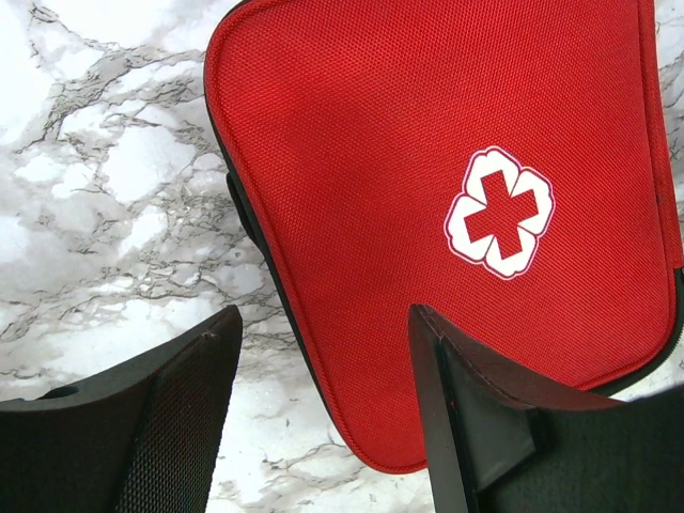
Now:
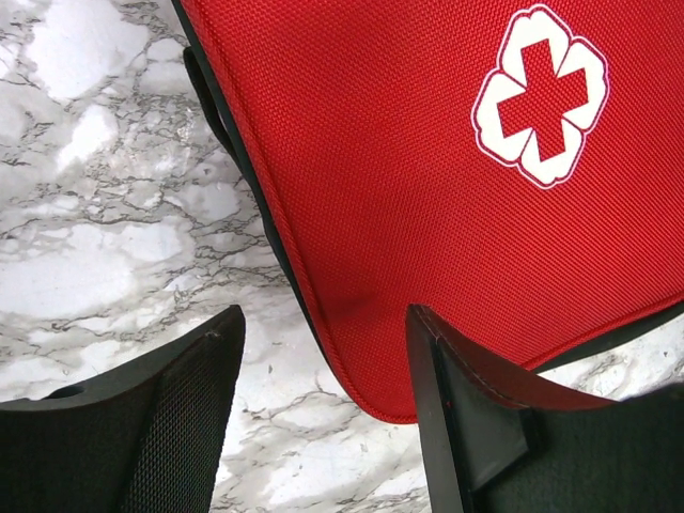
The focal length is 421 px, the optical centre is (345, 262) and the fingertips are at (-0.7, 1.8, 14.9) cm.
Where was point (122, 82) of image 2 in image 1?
[172, 187]
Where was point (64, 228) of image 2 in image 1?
[120, 302]
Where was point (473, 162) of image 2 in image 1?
[447, 262]
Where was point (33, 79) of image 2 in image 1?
[105, 188]
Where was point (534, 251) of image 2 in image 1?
[503, 326]
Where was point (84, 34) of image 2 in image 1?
[146, 153]
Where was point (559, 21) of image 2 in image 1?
[509, 157]
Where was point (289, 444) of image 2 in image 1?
[303, 493]
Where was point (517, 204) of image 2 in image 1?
[484, 292]
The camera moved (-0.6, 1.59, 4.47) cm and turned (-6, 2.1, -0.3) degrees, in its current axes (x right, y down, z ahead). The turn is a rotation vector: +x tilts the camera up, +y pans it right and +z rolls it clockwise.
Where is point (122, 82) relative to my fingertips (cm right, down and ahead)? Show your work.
Same point in image 1: (172, 187)
Lens distortion: small
Without the rotation = (172, 187) rotated by (6, -2.1, 0.3) degrees = (150, 138)
Disparity in y = 138 - 82 = 56 px
Pixels from centre = 138 - 262 = -124 px
Depth = (focal length * move down - pixels from centre * move ahead) / disparity = (421 * 1.59 - (-124) * 4.47) / 56 = (669.39 - (-554.28)) / 56 = 1223.67 / 56 = 21.9 cm
Right of the camera ~ -11.9 cm
Down from the camera ~ -9.4 cm
From the fingertips = (right, down, depth) - fingertips = (-11.9, -9.4, 21.9) - (-0.7, 1.8, 14.9) = (-11.2, -11.2, 7.0) cm
Would the fingertips close on that exact spot? no
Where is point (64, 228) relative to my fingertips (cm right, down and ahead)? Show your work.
Same point in image 1: (120, 302)
Lens distortion: small
Without the rotation = (120, 302) rotated by (6, -2.1, 0.3) degrees = (101, 257)
Disparity in x = 101 - 64 = 37 px
Pixels from centre = 101 - 345 = -244 px
Depth = (focal length * move right - pixels from centre * move ahead) / disparity = (421 * (-0.6) - (-244) * 4.47) / 37 = (-252.6 - (-1090.68)) / 37 = 838.08 / 37 = 22.7 cm
Right of the camera ~ -15.4 cm
Down from the camera ~ -1.8 cm
From the fingertips = (right, down, depth) - fingertips = (-15.4, -1.8, 22.7) - (-0.7, 1.8, 14.9) = (-14.7, -3.6, 7.8) cm
Would the fingertips close on that exact spot? no
